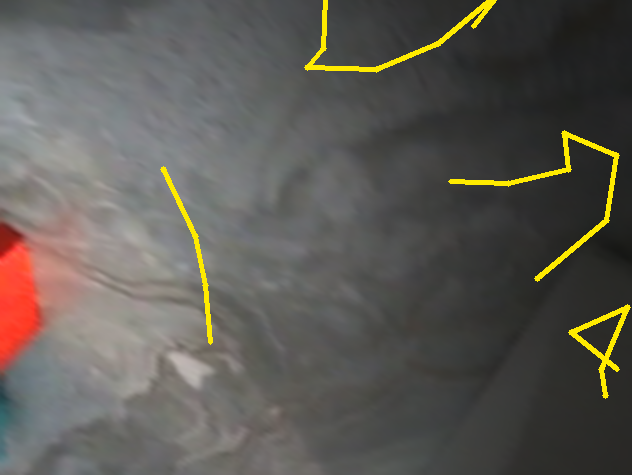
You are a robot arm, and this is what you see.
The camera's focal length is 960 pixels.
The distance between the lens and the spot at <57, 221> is 33.5 centimetres.
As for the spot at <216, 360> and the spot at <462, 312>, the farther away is the spot at <216, 360>.
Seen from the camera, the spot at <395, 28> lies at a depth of 20.4 centimetres.
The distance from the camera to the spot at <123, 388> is 39.7 centimetres.
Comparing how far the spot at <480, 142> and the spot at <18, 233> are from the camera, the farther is the spot at <18, 233>.
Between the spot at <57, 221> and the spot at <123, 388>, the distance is 9.2 centimetres.
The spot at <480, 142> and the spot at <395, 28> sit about 3.0 centimetres from each other.
